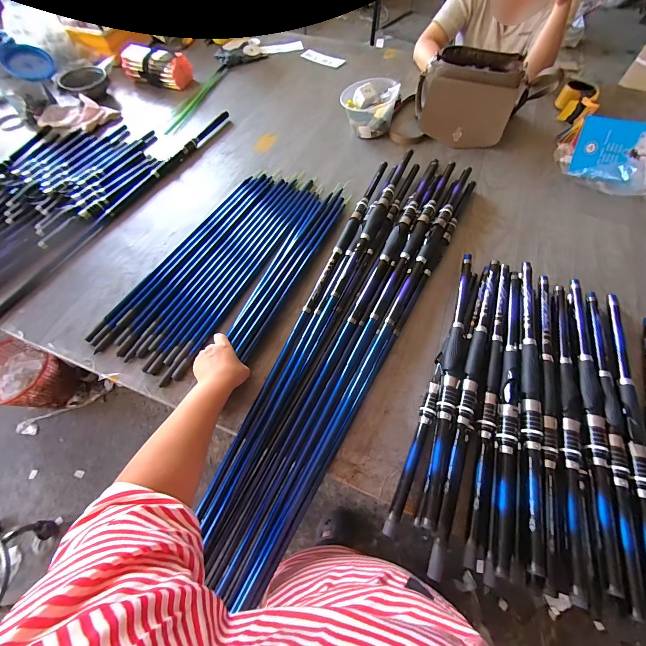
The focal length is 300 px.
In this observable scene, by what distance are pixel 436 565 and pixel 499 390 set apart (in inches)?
10.99

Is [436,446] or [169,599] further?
[436,446]

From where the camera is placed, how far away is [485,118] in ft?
2.715

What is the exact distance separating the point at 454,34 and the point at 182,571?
5.251ft

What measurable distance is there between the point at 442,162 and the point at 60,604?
1.033 metres

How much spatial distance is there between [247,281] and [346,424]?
14.60 inches

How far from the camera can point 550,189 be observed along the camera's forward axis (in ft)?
2.637

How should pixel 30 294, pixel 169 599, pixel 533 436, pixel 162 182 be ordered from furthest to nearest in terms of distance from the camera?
pixel 162 182 → pixel 30 294 → pixel 533 436 → pixel 169 599

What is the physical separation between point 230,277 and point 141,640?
0.591 meters

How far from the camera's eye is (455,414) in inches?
19.18

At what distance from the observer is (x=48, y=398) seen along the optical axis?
1.166 meters

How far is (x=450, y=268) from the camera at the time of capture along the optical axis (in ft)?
2.195

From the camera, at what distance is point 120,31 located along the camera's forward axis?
3.571 feet

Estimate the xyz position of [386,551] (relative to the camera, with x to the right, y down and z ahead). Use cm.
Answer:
(22.4, 81.2, 106.9)

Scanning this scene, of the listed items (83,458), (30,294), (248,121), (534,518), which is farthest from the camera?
(83,458)

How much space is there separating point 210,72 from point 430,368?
1313 mm

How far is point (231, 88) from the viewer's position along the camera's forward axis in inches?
40.82

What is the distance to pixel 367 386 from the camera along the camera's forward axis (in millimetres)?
553

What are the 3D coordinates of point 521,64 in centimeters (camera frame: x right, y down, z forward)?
(53.5, -69.5, 81.1)

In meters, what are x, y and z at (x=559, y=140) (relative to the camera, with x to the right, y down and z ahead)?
(0.665, -0.513, 0.845)

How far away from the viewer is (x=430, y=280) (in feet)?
2.140

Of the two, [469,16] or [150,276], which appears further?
[469,16]

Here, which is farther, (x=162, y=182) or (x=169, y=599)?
(x=162, y=182)
